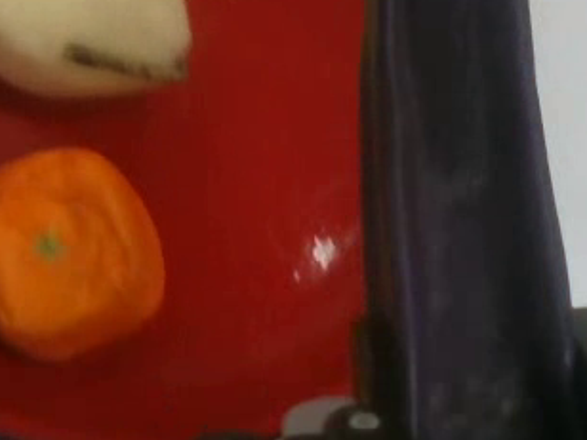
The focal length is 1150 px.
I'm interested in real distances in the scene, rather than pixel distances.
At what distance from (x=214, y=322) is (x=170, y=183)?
0.164 feet

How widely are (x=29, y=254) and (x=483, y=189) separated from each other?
18.4cm

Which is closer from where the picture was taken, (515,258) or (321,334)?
(515,258)

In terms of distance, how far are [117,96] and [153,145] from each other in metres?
0.02

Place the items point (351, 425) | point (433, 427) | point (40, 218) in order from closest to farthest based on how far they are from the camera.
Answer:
point (351, 425)
point (433, 427)
point (40, 218)

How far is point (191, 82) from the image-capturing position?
39.9cm

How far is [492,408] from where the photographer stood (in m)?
0.17

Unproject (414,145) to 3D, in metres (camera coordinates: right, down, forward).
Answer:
(0.019, -0.012, 0.181)

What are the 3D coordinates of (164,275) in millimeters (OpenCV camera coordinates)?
(-43, 18, 383)

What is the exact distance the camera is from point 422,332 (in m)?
0.17

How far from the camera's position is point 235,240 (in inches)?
15.29

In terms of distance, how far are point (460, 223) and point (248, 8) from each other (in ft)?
0.80

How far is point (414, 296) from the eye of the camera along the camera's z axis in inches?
6.92

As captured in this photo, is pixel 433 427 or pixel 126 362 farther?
pixel 126 362

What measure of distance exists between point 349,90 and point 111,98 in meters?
0.08

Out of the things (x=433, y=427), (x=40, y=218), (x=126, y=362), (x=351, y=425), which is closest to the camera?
(x=351, y=425)

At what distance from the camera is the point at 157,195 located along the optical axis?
0.39 meters

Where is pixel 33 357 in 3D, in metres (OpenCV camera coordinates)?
(-0.080, 0.042, 0.354)

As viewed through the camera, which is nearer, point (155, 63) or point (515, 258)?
point (515, 258)

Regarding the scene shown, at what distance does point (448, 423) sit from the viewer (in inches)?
6.72

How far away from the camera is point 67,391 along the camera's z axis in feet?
1.18

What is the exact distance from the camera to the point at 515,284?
0.18 meters

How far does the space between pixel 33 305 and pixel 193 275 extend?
0.07 metres
